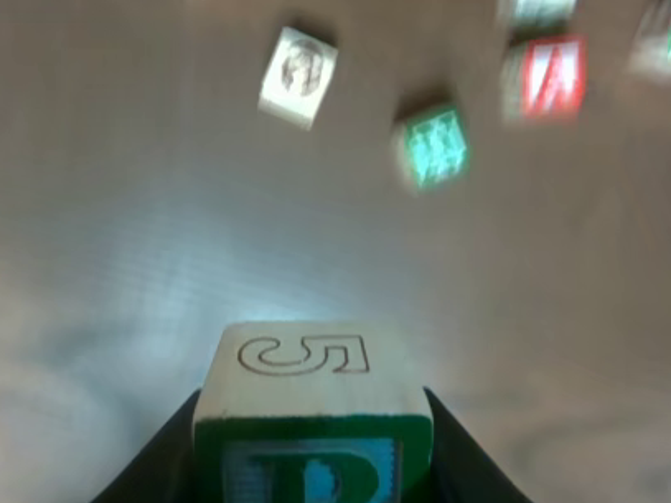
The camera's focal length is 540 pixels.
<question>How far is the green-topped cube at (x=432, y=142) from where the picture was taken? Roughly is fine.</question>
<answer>27 cm</answer>
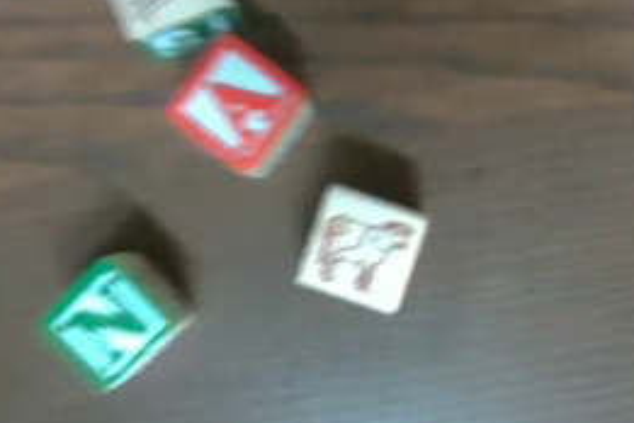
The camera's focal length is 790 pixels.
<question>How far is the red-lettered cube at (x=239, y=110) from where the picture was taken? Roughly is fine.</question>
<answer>22 cm</answer>
